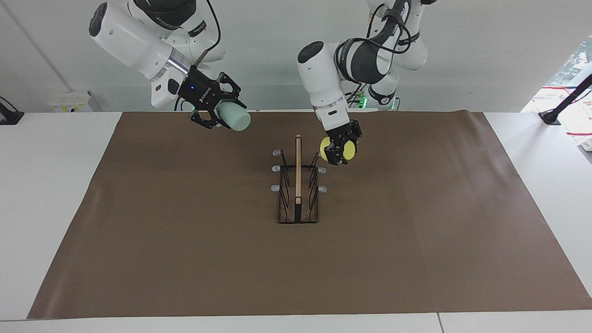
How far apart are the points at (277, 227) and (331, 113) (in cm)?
43.4
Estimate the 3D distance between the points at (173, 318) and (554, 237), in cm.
121.0
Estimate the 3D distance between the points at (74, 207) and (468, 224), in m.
1.32
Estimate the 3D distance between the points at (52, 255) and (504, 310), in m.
1.33
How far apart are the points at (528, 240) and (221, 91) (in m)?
1.06
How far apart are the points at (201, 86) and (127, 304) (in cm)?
63.9
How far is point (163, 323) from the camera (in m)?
0.77
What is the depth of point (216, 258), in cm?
87.0
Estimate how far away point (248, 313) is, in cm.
78.2
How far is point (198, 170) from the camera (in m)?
1.06
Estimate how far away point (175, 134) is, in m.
1.16
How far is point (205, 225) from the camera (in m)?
0.93
